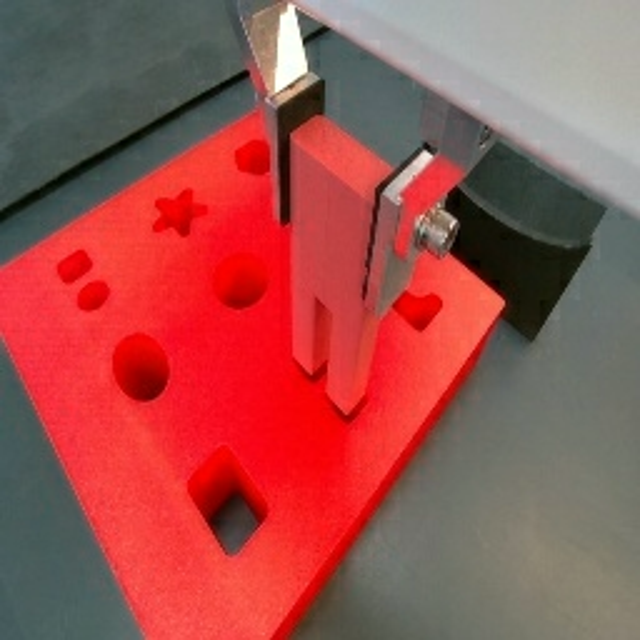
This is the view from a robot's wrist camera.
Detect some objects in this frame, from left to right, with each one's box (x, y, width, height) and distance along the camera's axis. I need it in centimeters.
1. red board with holes: [0, 115, 502, 525], 20.7 cm
2. black curved block: [448, 145, 157, 195], 25.6 cm

